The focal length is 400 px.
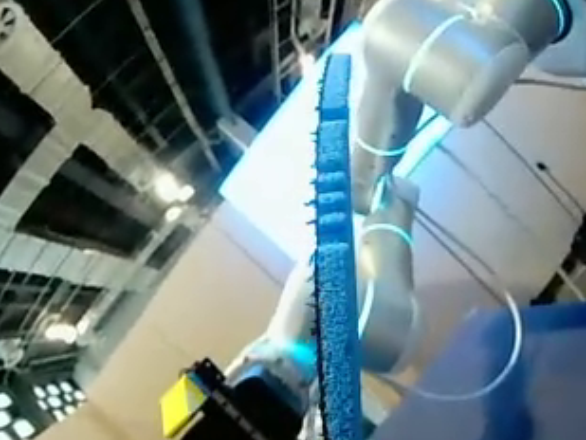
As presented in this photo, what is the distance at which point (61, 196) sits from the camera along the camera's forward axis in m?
4.52

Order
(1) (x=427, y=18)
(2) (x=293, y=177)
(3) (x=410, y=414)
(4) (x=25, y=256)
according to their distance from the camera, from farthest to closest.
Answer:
(4) (x=25, y=256)
(2) (x=293, y=177)
(3) (x=410, y=414)
(1) (x=427, y=18)

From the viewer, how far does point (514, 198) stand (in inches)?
85.82

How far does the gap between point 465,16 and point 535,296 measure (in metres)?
2.22

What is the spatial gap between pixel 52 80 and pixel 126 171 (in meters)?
1.97

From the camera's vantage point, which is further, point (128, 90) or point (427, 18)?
point (128, 90)

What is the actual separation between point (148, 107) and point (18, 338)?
396.2 cm

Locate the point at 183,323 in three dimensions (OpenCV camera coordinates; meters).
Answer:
(-0.708, 0.626, 2.414)

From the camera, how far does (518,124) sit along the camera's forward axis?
7.286ft

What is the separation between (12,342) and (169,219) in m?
3.26

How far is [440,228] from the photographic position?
2189 millimetres

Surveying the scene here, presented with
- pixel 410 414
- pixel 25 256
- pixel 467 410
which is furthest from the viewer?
pixel 25 256

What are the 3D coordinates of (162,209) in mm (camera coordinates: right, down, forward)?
(-2069, -217, 6133)

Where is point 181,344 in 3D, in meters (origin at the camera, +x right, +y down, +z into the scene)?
(-0.731, 0.761, 2.405)

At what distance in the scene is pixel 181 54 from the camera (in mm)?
4660

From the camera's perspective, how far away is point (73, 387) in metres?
5.57

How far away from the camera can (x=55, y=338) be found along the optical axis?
19.000 ft

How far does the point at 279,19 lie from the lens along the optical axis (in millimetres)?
5489

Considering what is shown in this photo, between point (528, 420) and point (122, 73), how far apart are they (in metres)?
4.88

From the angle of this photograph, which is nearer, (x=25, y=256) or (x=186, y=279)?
(x=186, y=279)

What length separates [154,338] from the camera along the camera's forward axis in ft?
8.01

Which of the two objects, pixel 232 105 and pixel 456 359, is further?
pixel 232 105

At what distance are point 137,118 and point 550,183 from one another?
4661 mm
